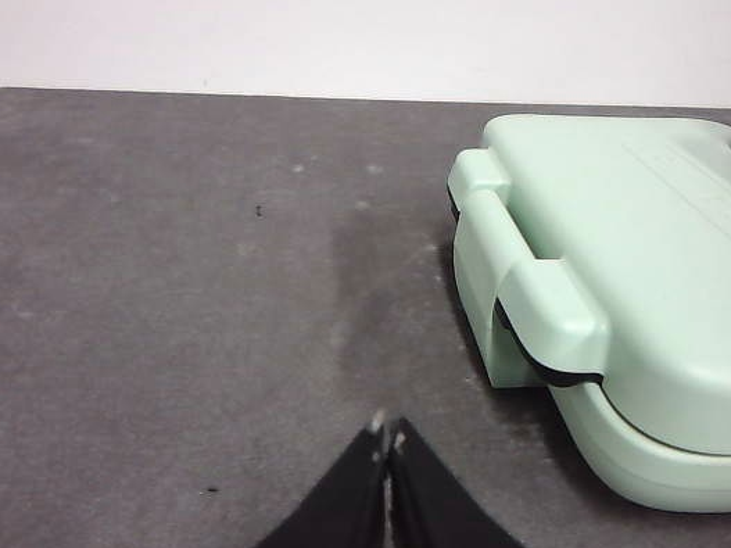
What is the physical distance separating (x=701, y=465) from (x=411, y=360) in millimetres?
147

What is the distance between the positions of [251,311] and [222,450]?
101 mm

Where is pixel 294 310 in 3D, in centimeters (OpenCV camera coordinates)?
(-4.0, 2.0, 35.7)

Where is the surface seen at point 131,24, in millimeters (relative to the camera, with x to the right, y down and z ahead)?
(-230, -246, 639)

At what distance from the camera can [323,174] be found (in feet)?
1.709

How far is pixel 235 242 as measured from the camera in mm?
418

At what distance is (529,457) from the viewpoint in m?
0.272

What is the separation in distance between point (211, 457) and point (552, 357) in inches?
5.74

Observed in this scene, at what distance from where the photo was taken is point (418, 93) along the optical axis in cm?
70.3

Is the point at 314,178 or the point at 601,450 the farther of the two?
the point at 314,178

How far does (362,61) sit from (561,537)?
0.556 metres

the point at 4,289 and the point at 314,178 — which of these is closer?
the point at 4,289

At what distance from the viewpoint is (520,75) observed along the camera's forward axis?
27.66 inches

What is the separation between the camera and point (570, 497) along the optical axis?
254 mm

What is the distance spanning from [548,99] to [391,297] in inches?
17.82

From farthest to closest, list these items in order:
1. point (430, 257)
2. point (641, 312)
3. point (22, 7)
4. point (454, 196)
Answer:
point (22, 7) > point (430, 257) > point (454, 196) > point (641, 312)

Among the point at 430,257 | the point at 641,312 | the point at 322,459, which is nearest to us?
the point at 641,312

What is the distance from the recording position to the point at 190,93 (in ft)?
2.236

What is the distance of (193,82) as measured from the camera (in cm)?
67.4

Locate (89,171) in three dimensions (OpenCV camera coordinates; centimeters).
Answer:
(-21.3, -7.9, 50.0)

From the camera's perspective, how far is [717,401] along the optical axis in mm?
198

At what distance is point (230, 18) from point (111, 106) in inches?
5.76

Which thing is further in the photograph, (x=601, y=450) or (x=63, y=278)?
(x=63, y=278)
